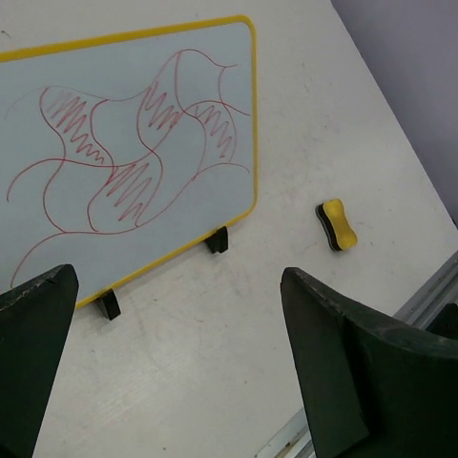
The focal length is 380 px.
I need to move sideways to line up with the whiteboard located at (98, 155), and the move is 6.8 cm left.
Lining my fingers up with the yellow eraser takes a sideways move of 21.6 cm right.
The forward distance from the fingertips along the gripper's axis to the yellow eraser is 24.4 cm.
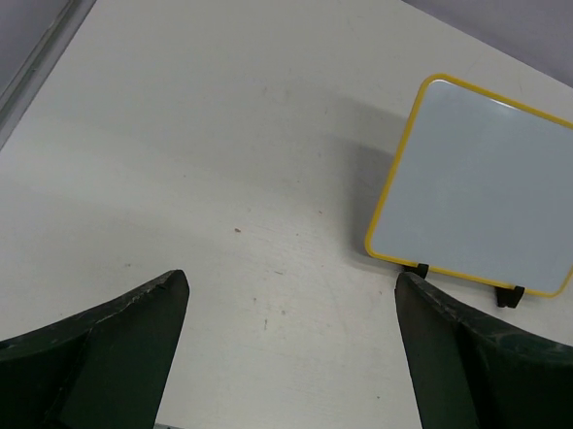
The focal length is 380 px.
I need to move sideways to line up with the whiteboard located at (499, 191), and the move is 23.4 cm right.
The forward distance from the fingertips along the gripper's axis to the whiteboard is 24.3 cm.
